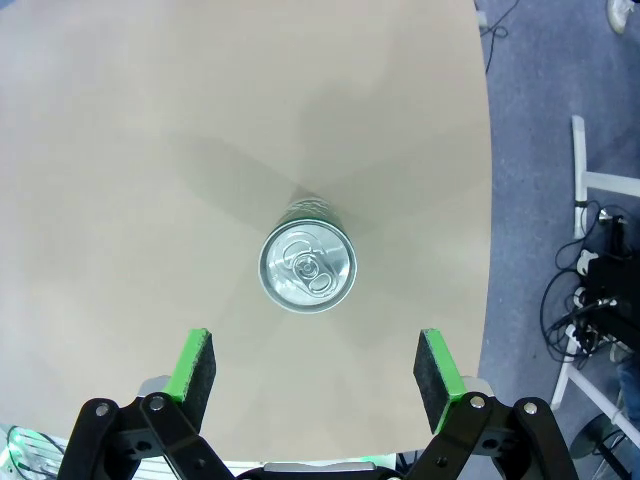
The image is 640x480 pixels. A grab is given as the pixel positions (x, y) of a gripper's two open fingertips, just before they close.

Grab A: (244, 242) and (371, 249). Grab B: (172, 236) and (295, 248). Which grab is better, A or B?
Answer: A

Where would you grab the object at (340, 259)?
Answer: [[248, 252], [366, 254]]

